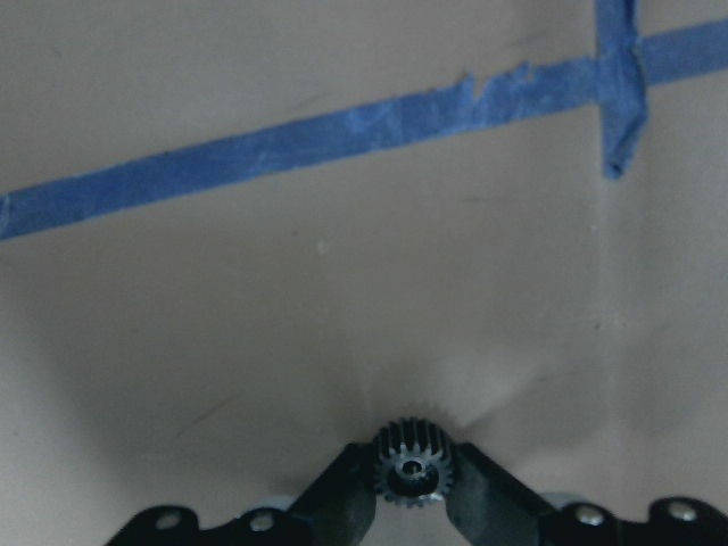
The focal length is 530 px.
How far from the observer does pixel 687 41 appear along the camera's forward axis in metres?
0.106

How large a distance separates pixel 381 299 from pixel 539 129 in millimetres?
54

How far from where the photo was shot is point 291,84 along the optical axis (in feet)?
0.359

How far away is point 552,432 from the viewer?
0.155 metres

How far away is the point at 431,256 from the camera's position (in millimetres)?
128

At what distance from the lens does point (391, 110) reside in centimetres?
11.2

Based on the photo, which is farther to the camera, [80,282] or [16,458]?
[16,458]

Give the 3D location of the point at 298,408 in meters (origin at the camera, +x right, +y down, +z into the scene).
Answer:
(-0.021, 0.038, 0.150)

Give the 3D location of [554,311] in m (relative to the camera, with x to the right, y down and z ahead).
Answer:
(0.046, 0.009, 0.136)

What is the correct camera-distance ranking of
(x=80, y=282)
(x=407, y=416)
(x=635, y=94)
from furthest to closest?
(x=407, y=416) → (x=80, y=282) → (x=635, y=94)

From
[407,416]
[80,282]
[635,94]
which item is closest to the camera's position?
[635,94]

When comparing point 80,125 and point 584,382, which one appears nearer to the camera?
point 80,125

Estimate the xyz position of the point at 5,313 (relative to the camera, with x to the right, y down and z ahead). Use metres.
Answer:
(-0.094, 0.010, 0.135)

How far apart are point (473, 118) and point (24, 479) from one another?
168mm

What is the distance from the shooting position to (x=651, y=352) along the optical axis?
142mm

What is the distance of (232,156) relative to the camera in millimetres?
116

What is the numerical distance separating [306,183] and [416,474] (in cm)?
8.2

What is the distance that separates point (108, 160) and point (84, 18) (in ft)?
0.093

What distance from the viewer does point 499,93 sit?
4.35 inches

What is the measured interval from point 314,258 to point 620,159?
0.073 m

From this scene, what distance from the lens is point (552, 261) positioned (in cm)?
12.9

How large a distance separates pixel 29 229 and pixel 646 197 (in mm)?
143
